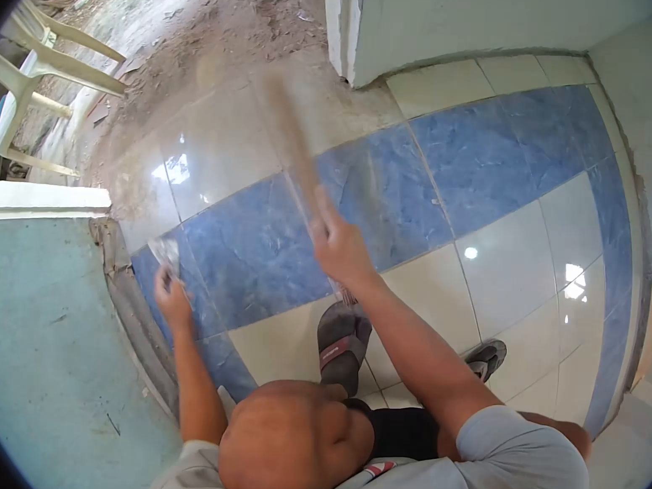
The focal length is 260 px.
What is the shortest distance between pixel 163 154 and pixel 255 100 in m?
0.296

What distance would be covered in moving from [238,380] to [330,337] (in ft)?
0.981

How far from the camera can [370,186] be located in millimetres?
553

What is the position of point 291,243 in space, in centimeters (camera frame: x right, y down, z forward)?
(-7.7, -0.2, 57.3)

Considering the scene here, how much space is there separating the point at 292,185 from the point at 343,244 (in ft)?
0.813

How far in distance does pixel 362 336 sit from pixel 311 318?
12.6 centimetres

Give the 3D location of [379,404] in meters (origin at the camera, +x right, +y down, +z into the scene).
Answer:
(0.137, 0.433, 0.589)

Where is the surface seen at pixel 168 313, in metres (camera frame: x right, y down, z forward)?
(-0.301, 0.133, 0.414)

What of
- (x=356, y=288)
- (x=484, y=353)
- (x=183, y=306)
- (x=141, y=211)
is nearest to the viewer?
(x=356, y=288)

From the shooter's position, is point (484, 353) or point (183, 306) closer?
point (183, 306)

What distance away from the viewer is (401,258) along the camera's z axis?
22.07 inches

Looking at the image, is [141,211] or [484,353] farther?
[141,211]

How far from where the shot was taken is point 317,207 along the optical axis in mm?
425

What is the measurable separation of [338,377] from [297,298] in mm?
202

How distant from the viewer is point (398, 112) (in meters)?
0.532

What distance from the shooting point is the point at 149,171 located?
57.8cm

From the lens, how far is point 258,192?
57.8 centimetres

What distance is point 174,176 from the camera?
58.0 cm

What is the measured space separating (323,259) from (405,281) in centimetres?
25.9

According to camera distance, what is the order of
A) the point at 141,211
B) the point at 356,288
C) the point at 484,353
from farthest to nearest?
the point at 141,211, the point at 484,353, the point at 356,288

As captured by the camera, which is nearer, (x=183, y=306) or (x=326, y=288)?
(x=183, y=306)

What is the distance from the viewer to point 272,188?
0.572 m

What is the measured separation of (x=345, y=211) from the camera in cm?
56.2
